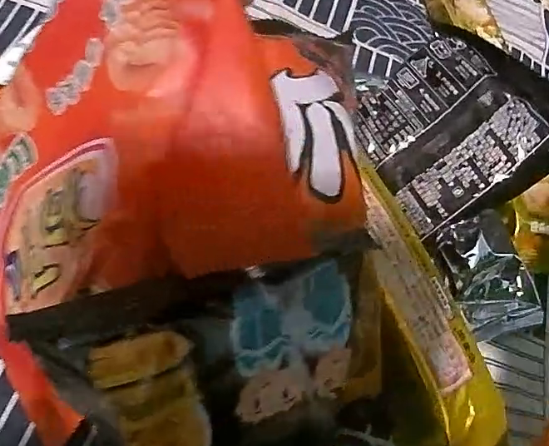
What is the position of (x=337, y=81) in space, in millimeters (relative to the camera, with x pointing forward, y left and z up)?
(159, -22, 45)

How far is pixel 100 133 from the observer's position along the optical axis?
105 mm

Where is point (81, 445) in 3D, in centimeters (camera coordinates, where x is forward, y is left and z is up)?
(15.5, 6.5, -7.7)

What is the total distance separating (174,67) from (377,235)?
0.116m

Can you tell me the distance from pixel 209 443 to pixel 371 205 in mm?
117

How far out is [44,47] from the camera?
114 mm

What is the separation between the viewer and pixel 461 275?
21.4 cm

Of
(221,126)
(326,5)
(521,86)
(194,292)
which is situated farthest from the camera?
(326,5)

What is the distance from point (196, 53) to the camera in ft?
0.307

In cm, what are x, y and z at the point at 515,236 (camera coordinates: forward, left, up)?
(23.0, -11.9, -0.2)

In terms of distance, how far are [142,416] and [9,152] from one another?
0.270ft

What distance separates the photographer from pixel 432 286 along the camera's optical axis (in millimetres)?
186

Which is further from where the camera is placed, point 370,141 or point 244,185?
point 370,141

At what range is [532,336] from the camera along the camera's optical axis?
22.7 centimetres

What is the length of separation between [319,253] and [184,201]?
0.044 metres

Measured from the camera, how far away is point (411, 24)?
320mm

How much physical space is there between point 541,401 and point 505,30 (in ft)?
0.858

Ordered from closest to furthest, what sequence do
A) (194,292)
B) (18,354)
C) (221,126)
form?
(221,126)
(194,292)
(18,354)

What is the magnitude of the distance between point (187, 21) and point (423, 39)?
26.4 cm

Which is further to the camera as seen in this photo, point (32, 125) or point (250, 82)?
point (32, 125)

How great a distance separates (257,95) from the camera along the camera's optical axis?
91 millimetres

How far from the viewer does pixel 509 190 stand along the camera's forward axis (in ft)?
0.647

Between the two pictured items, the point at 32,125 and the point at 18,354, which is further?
the point at 18,354
